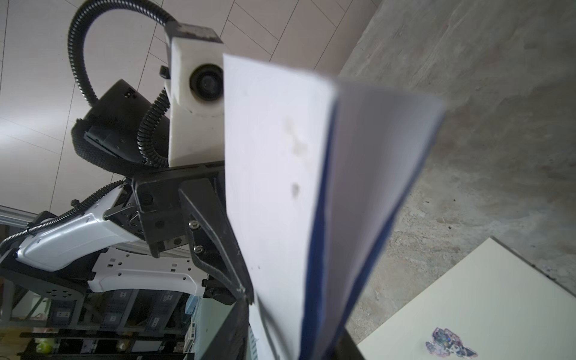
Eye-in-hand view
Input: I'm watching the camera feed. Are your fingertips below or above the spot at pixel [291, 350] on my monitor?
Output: Above.
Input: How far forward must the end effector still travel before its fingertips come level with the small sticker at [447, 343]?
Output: Approximately 54 millimetres.
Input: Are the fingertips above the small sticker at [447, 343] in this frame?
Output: Yep.
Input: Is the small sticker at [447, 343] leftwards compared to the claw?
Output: nope
